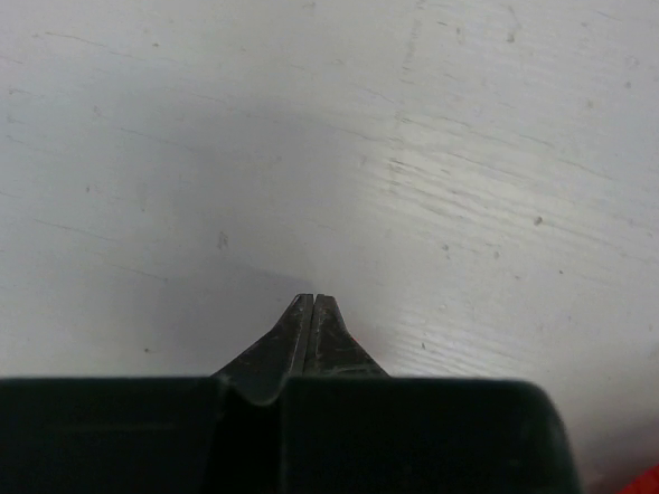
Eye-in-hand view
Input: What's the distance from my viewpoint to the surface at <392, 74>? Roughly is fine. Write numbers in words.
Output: Six inches.
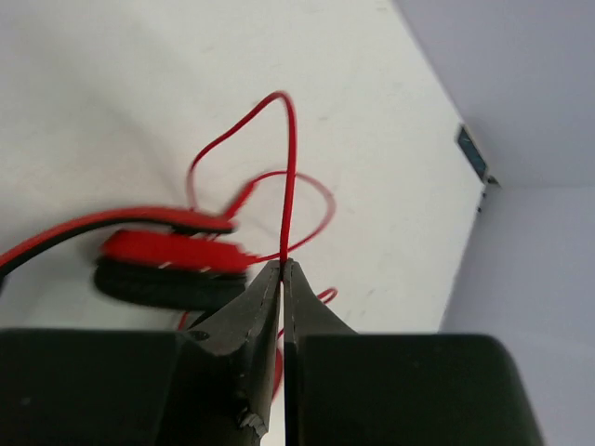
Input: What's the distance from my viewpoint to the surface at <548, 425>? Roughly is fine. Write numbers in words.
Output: Seventeen inches.
